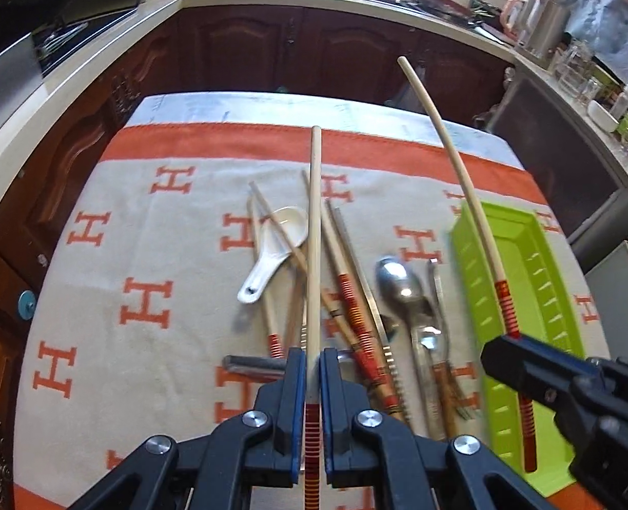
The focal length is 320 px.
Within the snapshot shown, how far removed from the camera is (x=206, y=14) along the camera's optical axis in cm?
70.7

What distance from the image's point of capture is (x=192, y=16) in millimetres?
699

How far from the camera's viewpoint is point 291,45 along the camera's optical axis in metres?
0.849

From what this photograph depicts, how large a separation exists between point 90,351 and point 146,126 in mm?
332

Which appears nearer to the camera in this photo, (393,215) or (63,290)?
(63,290)

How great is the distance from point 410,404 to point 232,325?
0.551 ft

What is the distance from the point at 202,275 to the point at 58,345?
163 millimetres

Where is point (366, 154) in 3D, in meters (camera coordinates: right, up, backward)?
(0.072, 0.140, -0.419)

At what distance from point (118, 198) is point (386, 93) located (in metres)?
1.013

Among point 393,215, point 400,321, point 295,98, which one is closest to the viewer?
point 400,321

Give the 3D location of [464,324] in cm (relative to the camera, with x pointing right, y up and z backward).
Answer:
(15.3, -6.9, -29.2)

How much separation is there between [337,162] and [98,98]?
433mm

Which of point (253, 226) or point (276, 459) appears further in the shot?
point (253, 226)

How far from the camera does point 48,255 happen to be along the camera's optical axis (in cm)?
34.7

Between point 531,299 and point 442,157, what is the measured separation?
10.03 inches

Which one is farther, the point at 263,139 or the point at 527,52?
the point at 527,52

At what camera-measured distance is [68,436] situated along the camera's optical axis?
0.172 m

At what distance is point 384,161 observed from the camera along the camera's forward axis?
418mm

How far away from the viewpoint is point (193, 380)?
226 millimetres

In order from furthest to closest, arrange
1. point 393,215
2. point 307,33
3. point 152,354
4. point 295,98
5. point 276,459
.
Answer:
point 307,33
point 295,98
point 393,215
point 152,354
point 276,459

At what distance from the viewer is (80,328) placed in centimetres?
22.9

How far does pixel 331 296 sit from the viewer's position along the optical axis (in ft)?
0.945

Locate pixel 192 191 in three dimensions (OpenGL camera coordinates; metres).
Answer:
(-0.137, 0.073, -0.336)
